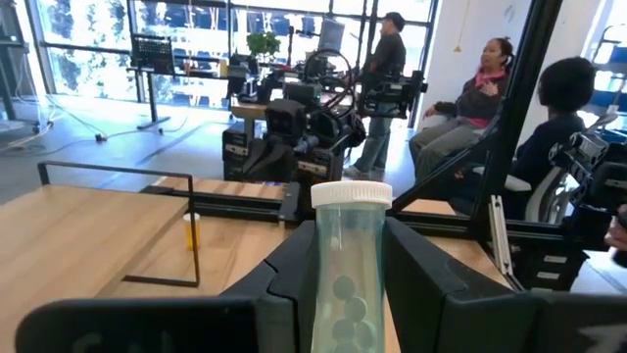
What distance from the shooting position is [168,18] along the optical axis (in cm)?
390.5

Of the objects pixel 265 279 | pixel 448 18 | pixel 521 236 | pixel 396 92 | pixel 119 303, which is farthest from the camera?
pixel 448 18

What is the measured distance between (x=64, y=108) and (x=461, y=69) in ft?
16.95

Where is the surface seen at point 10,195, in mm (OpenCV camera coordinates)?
(-2216, 116, 2272)

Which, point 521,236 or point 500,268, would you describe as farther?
point 521,236

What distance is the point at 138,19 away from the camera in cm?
389.5

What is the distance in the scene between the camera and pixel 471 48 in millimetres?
3998

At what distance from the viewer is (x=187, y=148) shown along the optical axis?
351.2 centimetres

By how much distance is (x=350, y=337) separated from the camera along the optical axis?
9.9cm

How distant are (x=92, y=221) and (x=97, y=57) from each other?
4759 millimetres

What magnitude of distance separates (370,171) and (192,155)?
1.90m

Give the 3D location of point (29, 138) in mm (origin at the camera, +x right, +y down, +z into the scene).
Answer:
(-2947, -419, 3224)

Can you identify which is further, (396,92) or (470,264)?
(396,92)

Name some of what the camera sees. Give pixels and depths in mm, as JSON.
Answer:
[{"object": "teal medicine bottle", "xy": [350, 265], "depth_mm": 104}]

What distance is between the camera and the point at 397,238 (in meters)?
0.09

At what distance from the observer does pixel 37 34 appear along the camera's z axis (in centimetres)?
387.0

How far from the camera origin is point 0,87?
10.452 ft

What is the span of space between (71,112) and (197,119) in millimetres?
1547
